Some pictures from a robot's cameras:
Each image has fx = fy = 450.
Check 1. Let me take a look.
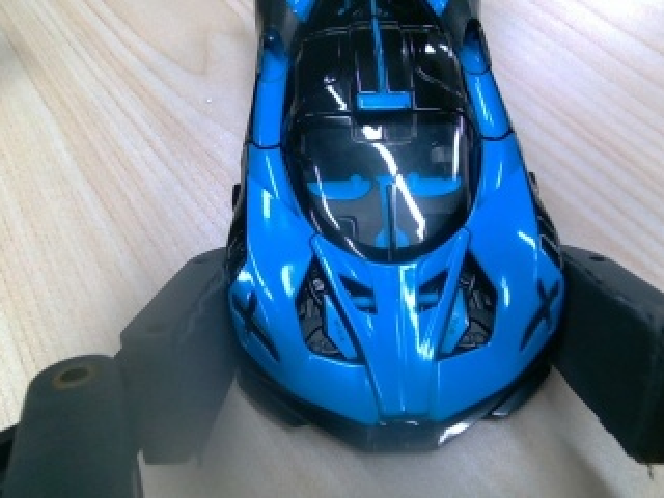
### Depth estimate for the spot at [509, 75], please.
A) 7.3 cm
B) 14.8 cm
B)

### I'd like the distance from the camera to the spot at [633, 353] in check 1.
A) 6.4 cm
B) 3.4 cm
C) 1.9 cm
A)

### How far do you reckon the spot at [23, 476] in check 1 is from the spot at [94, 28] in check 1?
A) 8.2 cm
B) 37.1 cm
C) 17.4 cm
C)

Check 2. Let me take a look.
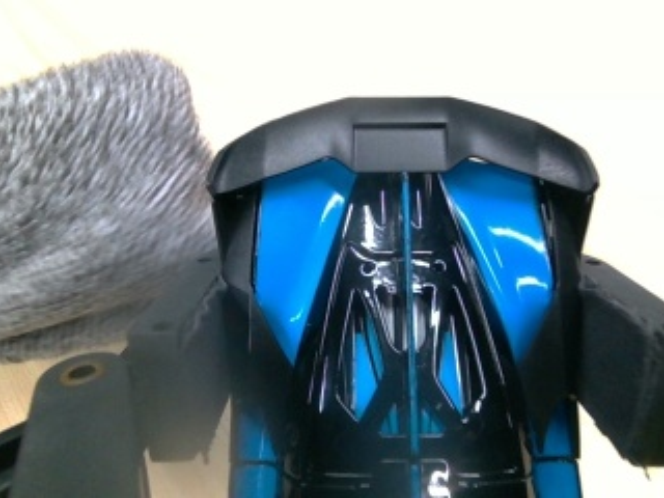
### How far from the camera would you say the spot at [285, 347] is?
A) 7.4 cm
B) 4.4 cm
A)

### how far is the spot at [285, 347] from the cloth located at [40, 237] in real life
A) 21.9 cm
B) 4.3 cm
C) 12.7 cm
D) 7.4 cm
D)

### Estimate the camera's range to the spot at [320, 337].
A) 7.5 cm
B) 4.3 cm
A)

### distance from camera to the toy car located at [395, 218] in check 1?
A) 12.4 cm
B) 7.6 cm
B)

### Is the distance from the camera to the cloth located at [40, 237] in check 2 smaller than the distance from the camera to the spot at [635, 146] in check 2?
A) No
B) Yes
B)

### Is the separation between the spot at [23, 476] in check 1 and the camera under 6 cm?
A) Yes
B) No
A)

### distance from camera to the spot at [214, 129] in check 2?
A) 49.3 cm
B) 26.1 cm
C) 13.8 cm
B)

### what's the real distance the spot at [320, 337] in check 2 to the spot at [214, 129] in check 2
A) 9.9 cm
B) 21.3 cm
B)

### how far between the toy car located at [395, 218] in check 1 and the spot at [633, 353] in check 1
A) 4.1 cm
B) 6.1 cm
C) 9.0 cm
A)

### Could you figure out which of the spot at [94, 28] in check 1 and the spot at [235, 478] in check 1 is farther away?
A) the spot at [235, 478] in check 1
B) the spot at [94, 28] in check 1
B)

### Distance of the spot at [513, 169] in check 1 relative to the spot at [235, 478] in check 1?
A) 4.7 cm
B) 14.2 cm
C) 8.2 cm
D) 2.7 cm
C)

